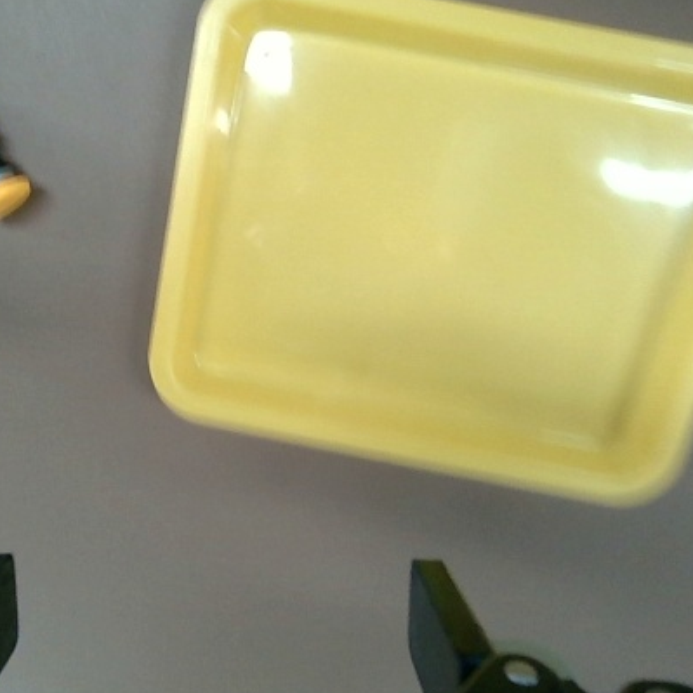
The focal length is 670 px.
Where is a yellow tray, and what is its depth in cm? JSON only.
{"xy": [469, 230], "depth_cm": 41.4}
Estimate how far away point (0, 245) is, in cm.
43.6
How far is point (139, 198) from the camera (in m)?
0.42
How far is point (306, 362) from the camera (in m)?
0.44
